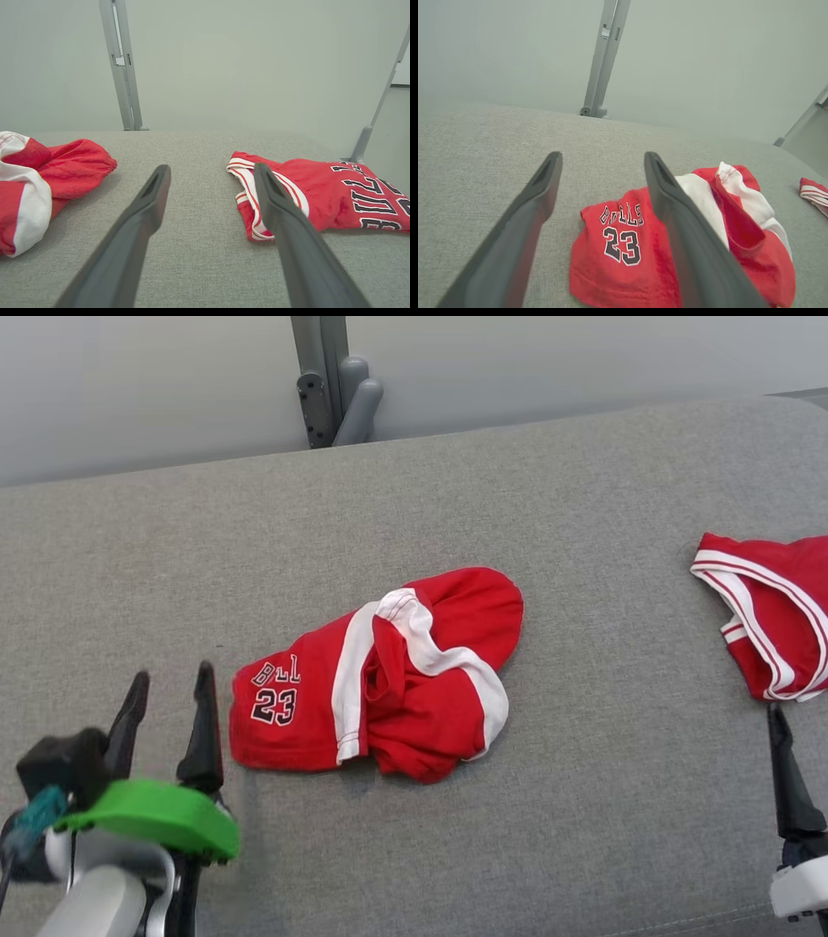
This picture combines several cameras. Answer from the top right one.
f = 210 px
Measured from the camera, the shorts at (623,252) is 17.6 centimeters away.
The camera is separated from the spot at (509,235) by 6.0 centimeters.
Measured from the camera, the farther of the spot at (430,88) and the spot at (787,85) is the spot at (787,85).
In terms of distance to the camera, between the spot at (551,70) and the spot at (615,292) the larger belongs to the spot at (551,70).
The camera sees the spot at (690,221) at a depth of 7.2 centimeters.
